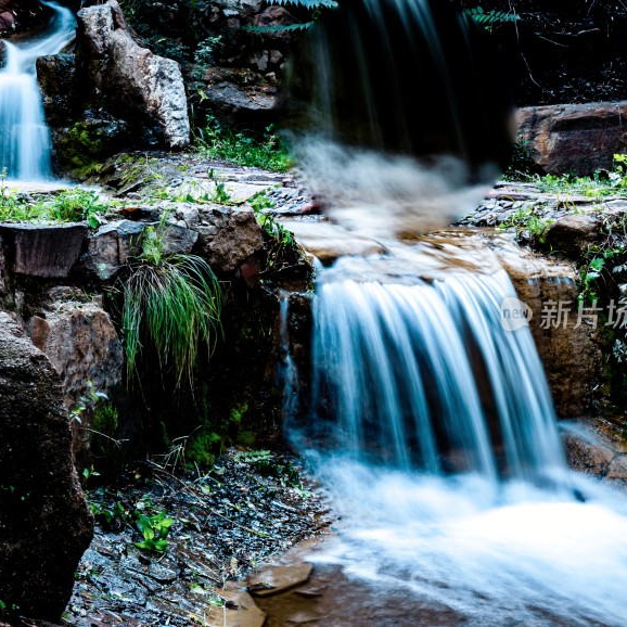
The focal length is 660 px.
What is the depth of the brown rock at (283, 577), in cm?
297.3
